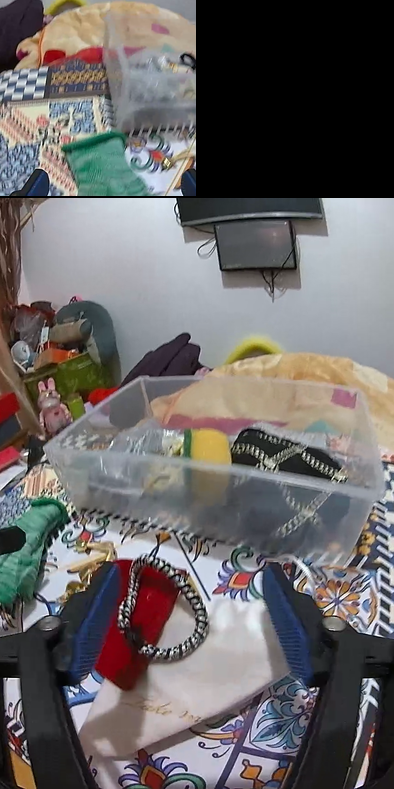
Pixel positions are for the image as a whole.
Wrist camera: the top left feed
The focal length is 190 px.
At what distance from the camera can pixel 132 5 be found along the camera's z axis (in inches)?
30.21

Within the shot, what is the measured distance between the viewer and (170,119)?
183 mm

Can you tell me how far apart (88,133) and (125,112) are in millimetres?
47

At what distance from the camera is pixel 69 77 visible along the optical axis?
0.264m

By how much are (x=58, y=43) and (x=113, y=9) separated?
30.2 centimetres

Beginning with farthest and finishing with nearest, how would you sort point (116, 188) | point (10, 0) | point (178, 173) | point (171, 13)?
point (10, 0)
point (171, 13)
point (178, 173)
point (116, 188)

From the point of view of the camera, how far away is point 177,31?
0.273 m

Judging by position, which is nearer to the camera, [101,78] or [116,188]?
[116,188]

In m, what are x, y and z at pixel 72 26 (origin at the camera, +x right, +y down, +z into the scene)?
(-0.106, -0.288, 0.725)

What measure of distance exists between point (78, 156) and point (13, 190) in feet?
0.220

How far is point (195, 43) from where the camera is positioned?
0.940 feet

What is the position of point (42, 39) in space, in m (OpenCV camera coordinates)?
(-0.203, -0.217, 0.660)

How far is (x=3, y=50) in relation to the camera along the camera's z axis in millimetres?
667

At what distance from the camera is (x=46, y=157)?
0.169m

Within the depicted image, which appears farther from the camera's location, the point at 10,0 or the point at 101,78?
the point at 10,0

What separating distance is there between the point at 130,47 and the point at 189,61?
10.5 cm

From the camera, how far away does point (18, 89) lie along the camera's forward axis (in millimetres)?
245
